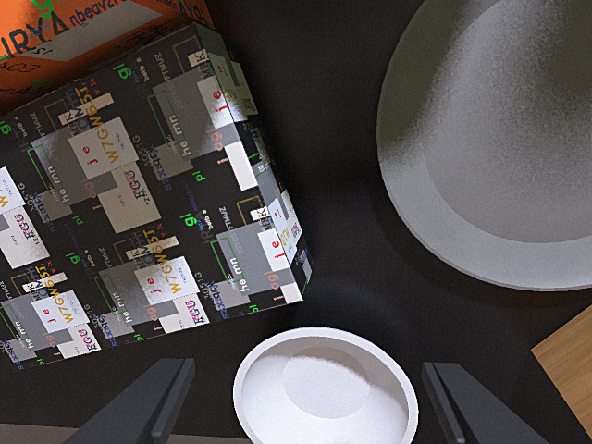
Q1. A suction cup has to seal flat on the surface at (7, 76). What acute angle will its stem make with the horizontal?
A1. 0 deg

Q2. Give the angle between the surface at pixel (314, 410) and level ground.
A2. 1 deg

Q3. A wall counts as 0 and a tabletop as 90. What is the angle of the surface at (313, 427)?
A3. 54 deg

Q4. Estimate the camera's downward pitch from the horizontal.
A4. 70 deg

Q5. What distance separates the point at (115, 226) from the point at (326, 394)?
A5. 139mm

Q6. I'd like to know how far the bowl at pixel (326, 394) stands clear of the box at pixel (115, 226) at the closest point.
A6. 20mm

